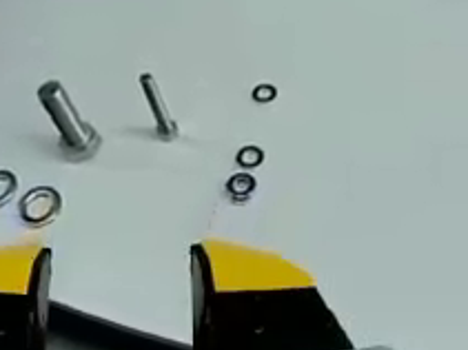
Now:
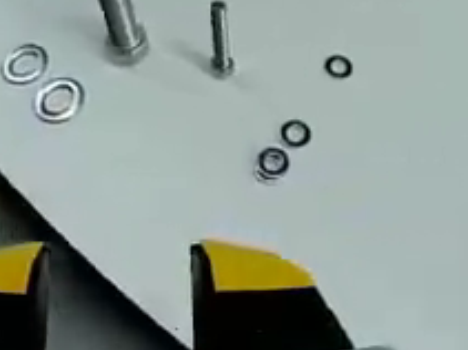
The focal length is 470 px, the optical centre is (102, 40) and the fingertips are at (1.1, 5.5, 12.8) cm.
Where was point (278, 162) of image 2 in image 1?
[245, 184]
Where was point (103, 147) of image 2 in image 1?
[90, 231]
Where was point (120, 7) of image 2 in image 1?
[65, 109]
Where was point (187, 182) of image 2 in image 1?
[169, 233]
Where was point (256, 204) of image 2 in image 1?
[236, 225]
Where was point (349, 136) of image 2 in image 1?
[296, 147]
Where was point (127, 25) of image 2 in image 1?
[75, 124]
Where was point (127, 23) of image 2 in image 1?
[74, 122]
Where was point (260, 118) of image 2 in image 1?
[215, 158]
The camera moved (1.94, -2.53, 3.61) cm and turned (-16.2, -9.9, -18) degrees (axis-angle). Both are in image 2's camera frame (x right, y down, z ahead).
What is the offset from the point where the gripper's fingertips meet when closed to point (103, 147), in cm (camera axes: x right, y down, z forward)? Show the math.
In image 1: (90, 231)
Lens distortion: too large to triangulate
Depth by eye ≈ 28.9 cm
Right of the camera = (x - centre x) · depth / focal length = (103 - 102) · 28.9 / 470 = 0.1 cm
Down from the camera = (y - centre y) · depth / focal length = (147 - 40) · 28.9 / 470 = 6.6 cm
Offset = (right, down, depth) - fingertips = (0.1, 6.6, 28.9) - (1.1, 5.5, 12.8) = (-1.0, 1.1, 16.1) cm
Between the fingers? no
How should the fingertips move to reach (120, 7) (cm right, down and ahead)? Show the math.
In image 1: (65, 109)
Lens distortion: small
With the camera's turn undone = (65, 109) rotated by (16.2, 9.9, 18) degrees = (147, -25)
Parallax in y = -25 - 7 = -32 px
Pixels from centre = -25 - 40 = -65 px
Depth = (focal length · move down - pixels from centre · move ahead) / parallax = (470 · (-2.53) - (-65) · 3.61) / (-32) = (-1189.1 - (-234.65)) / (-32) = -954.45 / (-32) = 29.8 cm
Right of the camera = (x - centre x) · depth / focal length = (120 - 102) · 29.8 / 470 = 1.1 cm
Down from the camera = (y - centre y) · depth / focal length = (7 - 40) · 29.8 / 470 = -2.1 cm
Offset = (right, down, depth) - fingertips = (1.1, -2.1, 29.8) - (1.1, 5.5, 12.8) = (0.0, -7.6, 17.0) cm
Between the fingers? no
